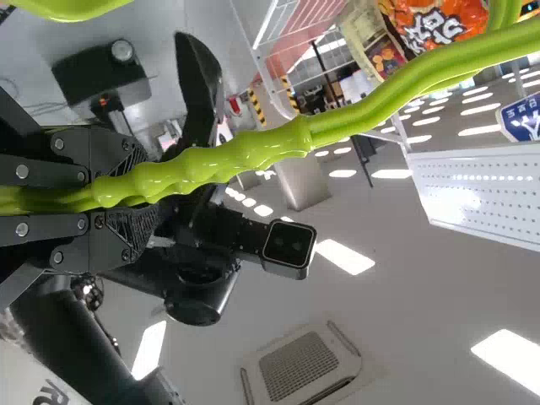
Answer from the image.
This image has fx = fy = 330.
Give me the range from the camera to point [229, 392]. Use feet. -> 7.5ft
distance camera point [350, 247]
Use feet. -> 11.4ft
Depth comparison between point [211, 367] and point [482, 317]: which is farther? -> point [211, 367]
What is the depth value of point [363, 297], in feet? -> 8.7ft
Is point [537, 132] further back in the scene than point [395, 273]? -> no
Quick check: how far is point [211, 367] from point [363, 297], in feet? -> 4.4ft
